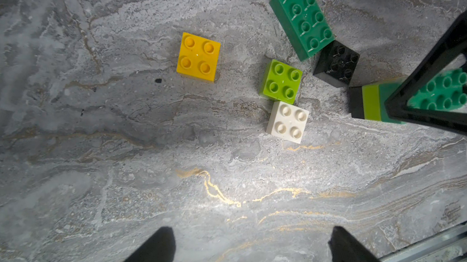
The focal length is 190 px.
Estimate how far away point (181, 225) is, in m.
0.192
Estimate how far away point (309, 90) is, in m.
0.205
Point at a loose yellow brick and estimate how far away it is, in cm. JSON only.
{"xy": [198, 57], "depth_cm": 16.2}
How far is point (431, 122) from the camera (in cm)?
14.7
